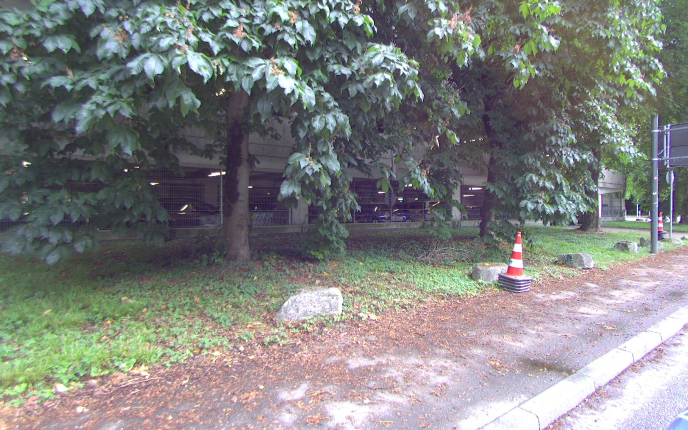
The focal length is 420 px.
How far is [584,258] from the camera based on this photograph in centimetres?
943

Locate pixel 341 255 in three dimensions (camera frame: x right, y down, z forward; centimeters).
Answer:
(-6, 80, 878)

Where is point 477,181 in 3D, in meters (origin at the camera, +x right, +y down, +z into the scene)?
(6.10, -1.48, 19.06)

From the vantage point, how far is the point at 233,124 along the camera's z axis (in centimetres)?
699

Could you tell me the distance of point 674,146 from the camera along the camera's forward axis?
42.4 feet

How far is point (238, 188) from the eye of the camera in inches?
279

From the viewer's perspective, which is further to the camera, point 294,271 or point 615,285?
point 615,285

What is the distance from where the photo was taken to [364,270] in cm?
723

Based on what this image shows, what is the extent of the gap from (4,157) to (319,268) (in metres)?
4.43

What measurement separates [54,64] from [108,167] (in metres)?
1.43

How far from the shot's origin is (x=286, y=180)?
3.68 m

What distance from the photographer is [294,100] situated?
10.7 ft

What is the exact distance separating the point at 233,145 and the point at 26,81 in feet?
11.2

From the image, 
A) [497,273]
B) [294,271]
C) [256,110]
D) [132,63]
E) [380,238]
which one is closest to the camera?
[132,63]

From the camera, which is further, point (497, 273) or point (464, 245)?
point (464, 245)

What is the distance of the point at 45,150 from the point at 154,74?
230cm

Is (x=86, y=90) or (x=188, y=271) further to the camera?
(x=188, y=271)

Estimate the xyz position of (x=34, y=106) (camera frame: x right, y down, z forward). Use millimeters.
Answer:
(-3147, -1065, 4347)

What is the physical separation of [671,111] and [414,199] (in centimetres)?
981

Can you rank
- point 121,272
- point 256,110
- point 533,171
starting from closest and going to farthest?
1. point 256,110
2. point 121,272
3. point 533,171

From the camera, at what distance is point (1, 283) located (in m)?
5.10

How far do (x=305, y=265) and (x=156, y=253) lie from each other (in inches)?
96.3

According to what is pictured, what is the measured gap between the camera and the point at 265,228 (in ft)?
40.1
